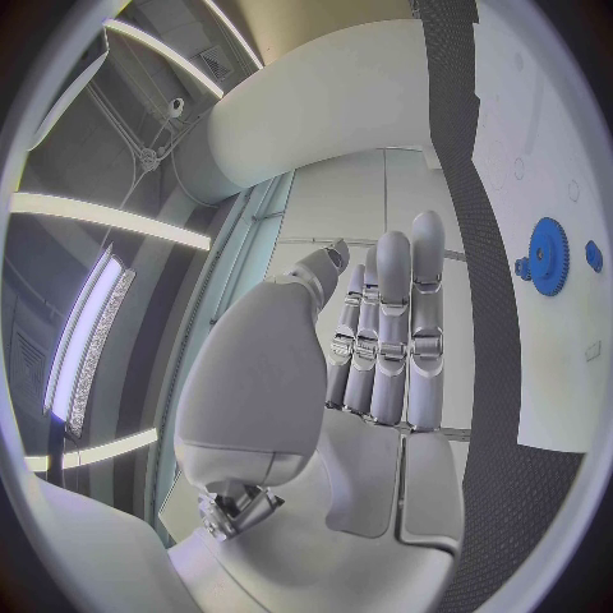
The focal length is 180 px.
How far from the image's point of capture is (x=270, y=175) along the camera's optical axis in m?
1.40

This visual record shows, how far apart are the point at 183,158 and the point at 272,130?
89.3 cm

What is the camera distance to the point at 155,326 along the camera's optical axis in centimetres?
115.9

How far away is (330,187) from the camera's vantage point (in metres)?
1.43

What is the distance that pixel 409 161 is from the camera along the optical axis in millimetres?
1274

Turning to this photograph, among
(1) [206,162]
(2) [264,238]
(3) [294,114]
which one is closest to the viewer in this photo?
(3) [294,114]

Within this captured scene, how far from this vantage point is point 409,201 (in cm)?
114.0

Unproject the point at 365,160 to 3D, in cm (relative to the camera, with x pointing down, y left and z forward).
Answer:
(-115.5, -54.5, 142.3)

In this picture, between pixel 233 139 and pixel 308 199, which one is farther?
pixel 308 199

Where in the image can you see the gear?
(547, 256)

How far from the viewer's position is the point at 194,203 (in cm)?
150.9

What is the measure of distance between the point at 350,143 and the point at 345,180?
30.1cm

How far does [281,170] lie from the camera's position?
136.0cm

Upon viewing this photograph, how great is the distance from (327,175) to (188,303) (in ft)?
5.14

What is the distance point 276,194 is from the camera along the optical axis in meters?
2.09

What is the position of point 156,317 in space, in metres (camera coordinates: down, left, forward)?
(0.069, 1.351, 1.176)

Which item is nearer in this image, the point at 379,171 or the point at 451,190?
the point at 451,190

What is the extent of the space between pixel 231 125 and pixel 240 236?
3.355 ft
